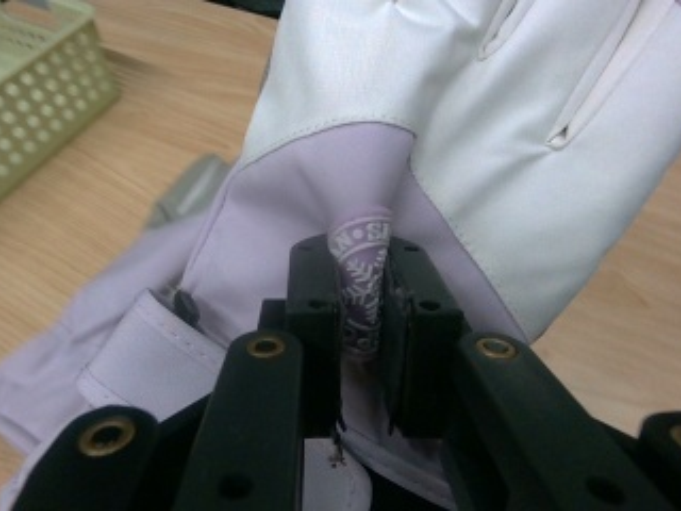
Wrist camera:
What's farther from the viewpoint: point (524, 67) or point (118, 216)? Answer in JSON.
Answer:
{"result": "point (118, 216)"}
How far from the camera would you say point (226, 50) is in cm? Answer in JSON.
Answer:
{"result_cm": 47.0}
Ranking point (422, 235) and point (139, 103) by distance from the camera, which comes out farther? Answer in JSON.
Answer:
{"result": "point (139, 103)"}
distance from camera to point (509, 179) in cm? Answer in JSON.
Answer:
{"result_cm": 10.1}
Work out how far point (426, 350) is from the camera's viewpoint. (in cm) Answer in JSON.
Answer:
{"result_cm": 7.6}
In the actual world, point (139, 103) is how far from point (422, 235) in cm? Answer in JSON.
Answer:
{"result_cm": 41.0}
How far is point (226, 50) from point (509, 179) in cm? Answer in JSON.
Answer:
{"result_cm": 44.6}
